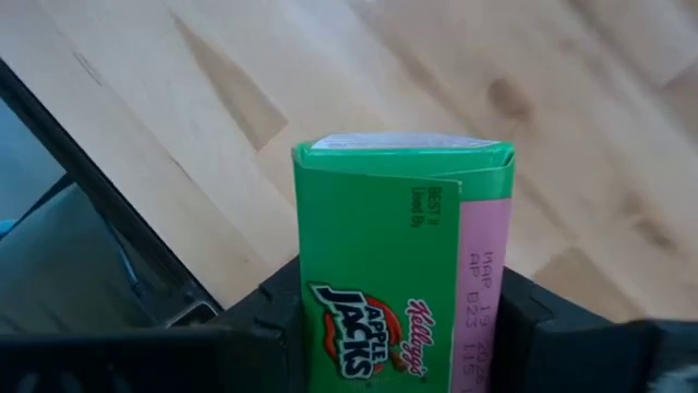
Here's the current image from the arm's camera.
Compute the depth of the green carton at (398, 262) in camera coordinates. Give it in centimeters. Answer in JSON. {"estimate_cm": 6.5}
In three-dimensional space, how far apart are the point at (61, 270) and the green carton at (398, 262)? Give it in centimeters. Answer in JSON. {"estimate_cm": 32.7}
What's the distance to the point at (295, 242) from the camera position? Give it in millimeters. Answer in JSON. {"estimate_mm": 253}
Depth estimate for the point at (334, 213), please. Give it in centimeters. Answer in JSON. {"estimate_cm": 6.5}
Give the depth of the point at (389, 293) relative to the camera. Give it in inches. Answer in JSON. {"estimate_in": 2.6}
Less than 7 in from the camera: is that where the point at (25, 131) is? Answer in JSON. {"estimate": false}
